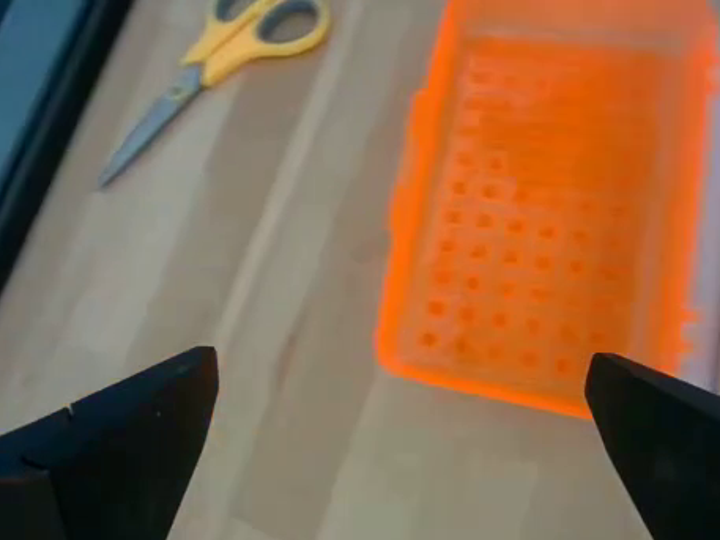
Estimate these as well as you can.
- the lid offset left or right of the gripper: 4 in right
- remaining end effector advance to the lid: 7 in
